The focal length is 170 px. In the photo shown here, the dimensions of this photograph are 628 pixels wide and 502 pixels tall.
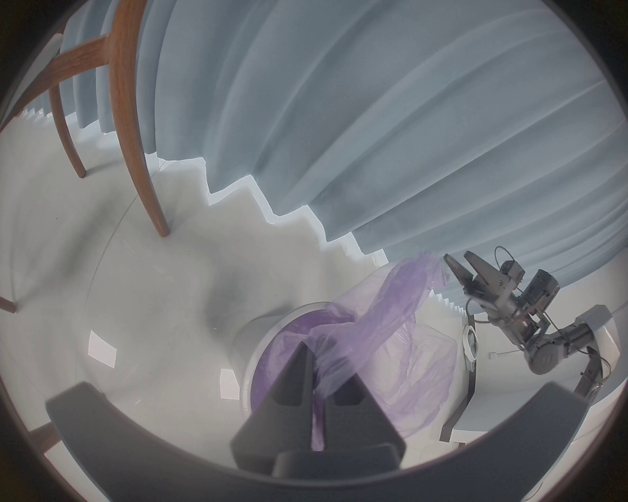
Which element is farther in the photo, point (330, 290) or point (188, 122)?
point (330, 290)

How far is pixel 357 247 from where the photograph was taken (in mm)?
641

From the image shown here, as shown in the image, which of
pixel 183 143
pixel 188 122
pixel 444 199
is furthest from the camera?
pixel 444 199

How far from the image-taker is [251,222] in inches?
18.15

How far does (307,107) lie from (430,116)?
0.815ft

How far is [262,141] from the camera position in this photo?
0.358m

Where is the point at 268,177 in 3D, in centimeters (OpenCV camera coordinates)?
(-12.3, -20.3, 43.4)

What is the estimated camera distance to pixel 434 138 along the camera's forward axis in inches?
10.00

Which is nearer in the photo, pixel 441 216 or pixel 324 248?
pixel 441 216

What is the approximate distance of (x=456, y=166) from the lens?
0.247 m

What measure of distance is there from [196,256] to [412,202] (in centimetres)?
59.3

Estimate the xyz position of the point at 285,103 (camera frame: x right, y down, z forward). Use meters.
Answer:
(-0.059, -0.305, 0.277)

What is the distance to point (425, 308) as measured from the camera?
892 mm

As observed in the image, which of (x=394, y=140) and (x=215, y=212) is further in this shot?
(x=215, y=212)

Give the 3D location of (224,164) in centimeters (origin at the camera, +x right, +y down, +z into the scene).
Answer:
(-19.8, -19.4, 32.6)

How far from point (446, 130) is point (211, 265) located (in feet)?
1.920

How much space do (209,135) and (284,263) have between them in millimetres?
401

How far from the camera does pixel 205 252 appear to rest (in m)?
0.366

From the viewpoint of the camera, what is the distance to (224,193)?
437 mm

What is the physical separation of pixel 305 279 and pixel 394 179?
36.4 cm

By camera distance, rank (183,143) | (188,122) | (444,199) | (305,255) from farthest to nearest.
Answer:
1. (305,255)
2. (444,199)
3. (183,143)
4. (188,122)

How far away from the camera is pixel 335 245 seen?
625mm

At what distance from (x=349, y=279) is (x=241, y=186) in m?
0.488
